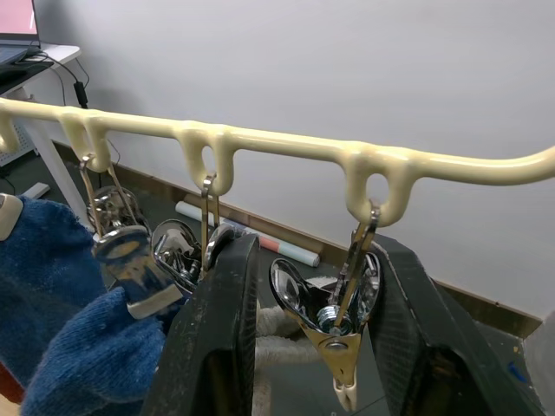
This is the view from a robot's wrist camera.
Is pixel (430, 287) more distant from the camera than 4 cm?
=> yes
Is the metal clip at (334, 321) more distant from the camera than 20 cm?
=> no
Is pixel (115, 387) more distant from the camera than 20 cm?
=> no
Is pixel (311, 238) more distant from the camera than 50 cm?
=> yes
